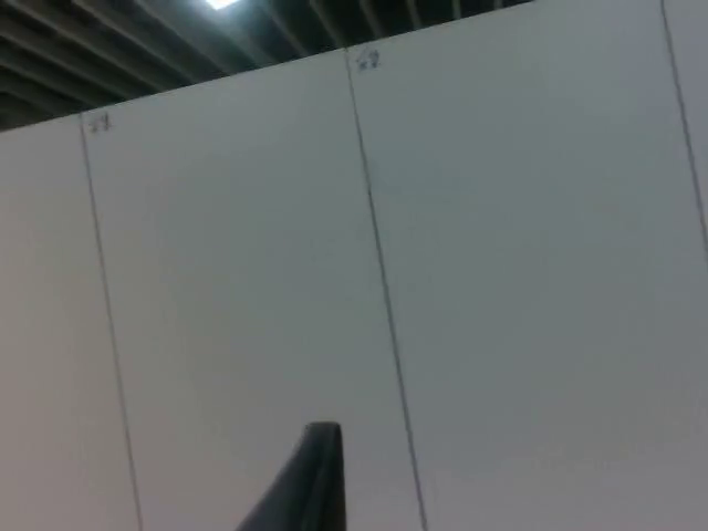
Estimate the camera's range to point column 206, row 148. In inches, please.
Answer:
24.7
From the camera's viewpoint, is point column 154, row 417 closer in than point column 540, row 158? True or false?
Answer:
false
Where along the depth axis is point column 121, row 360, counting from the camera? In inches, please.
Answer:
25.4
the depth at point column 480, row 355? In inches, please.
Answer:
22.1
I want to know how far point column 272, row 271 is from the camera. In inches, please.
Answer:
24.0
What depth does the camera see point column 169, row 279 at? In inches, please.
Answer:
24.9
Can you measure point column 540, row 158 to point column 206, row 148? In inches, please.
Answer:
11.7
